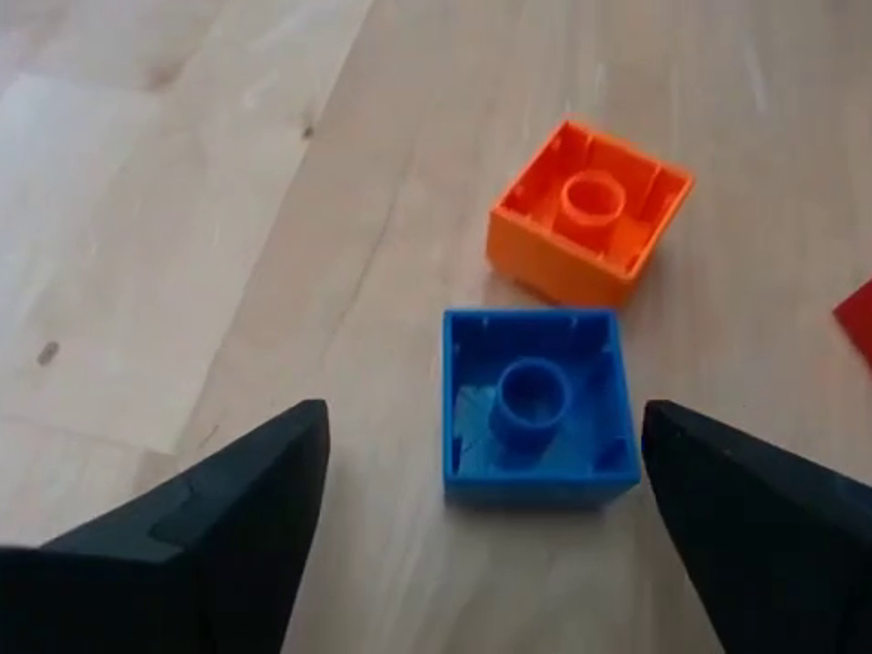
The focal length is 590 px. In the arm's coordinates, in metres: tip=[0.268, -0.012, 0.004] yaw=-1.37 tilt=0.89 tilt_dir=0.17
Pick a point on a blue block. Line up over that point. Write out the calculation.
Blue block: at (542, 400)
Going straight down, the gripper lands at: (482, 436)
Offset right in the picture ≈ 0.010 m
Offset up in the picture ≈ 0.005 m
Picture right, in the arm's axes = (cos(yaw), sin(yaw)) = (cos(-1.37), sin(-1.37)) = (0.199, -0.980)
Picture up, in the arm's axes = (-sin(yaw), cos(yaw)) = (0.980, 0.199)
Move = offset right × picture right + offset up × picture up = 0.010 × (0.199, -0.980) + 0.005 × (0.980, 0.199) = (0.007, -0.009) m
Target = tip + move = (0.268, -0.012) + (0.007, -0.009) = (0.275, -0.021) m
Length of the move = √(0.007² + (-0.009)²) = 0.011 m
Lined up already (within 0.02 m)? 0.011 < 0.02, so yes
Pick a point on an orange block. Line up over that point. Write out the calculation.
Orange block: at (591, 208)
Going straight down, the gripper lands at: (482, 436)
Offset right in the picture ≈ 0.025 m
Offset up in the picture ≈ 0.050 m
Picture right, in the arm's axes = (cos(yaw), sin(yaw)) = (cos(-1.37), sin(-1.37)) = (0.199, -0.980)
Picture up, in the arm's axes = (-sin(yaw), cos(yaw)) = (0.980, 0.199)
Move = offset right × picture right + offset up × picture up = 0.025 × (0.199, -0.980) + 0.050 × (0.980, 0.199) = (0.054, -0.015) m
Target = tip + move = (0.268, -0.012) + (0.054, -0.015) = (0.322, -0.027) m
Length of the move = √(0.054² + (-0.015)²) = 0.056 m
Lined up already (within 0.02 m)? 0.056 ≥ 0.02, so no
